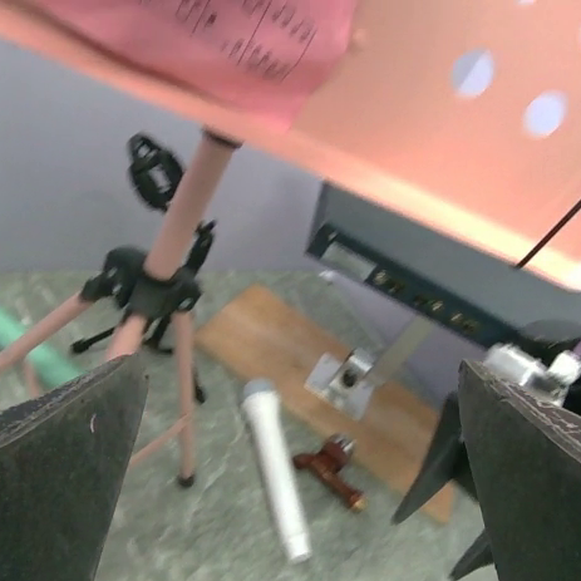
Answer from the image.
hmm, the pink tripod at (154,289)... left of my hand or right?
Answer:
left
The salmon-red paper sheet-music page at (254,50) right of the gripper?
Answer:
no
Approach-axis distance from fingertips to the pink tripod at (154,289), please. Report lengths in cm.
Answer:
13.3 cm
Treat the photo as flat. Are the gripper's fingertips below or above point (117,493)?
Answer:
above
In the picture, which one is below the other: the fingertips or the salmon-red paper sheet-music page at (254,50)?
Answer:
the fingertips
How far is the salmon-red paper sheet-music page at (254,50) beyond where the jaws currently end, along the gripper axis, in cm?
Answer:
14.1 cm
